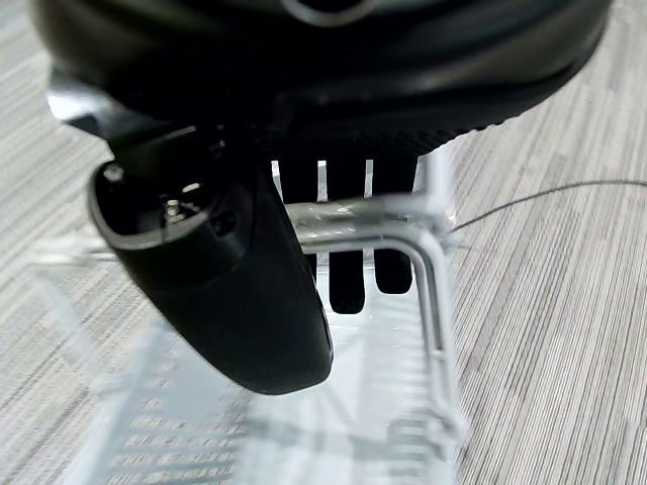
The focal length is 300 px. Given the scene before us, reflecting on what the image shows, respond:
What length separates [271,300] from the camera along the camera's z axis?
71mm

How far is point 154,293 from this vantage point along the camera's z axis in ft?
0.198

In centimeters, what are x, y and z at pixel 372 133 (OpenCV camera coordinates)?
(1.0, -2.4, 6.2)

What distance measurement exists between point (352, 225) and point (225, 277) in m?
0.051

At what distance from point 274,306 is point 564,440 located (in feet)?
2.175

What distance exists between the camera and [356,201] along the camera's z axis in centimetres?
9.8

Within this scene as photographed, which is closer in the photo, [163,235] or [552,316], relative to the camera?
[163,235]

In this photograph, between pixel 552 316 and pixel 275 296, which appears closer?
pixel 275 296

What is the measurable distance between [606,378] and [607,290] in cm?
18.8

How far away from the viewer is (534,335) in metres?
0.583

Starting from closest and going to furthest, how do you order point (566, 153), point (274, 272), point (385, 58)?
point (385, 58) < point (274, 272) < point (566, 153)

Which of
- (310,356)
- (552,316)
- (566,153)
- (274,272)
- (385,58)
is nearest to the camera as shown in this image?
(385,58)

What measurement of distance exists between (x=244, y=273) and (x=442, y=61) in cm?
5.1

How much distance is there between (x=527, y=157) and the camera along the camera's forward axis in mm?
779

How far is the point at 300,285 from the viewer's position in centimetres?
7.8

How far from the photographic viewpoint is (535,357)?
1.851 feet

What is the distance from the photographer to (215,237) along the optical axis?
0.181 ft

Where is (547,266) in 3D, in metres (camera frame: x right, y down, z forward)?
(0.481, 0.030, 0.653)

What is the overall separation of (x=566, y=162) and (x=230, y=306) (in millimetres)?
985

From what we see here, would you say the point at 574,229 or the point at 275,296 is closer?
the point at 275,296

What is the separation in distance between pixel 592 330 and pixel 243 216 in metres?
0.775

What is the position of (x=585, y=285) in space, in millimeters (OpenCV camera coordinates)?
(549, 69, 635)

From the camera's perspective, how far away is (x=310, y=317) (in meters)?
0.087
